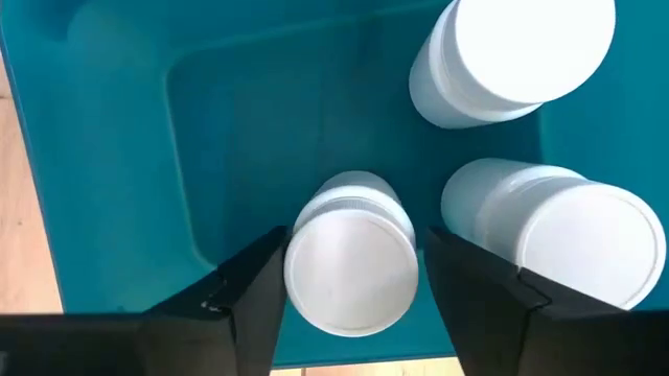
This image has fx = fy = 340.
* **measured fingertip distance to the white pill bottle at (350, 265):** 22 mm
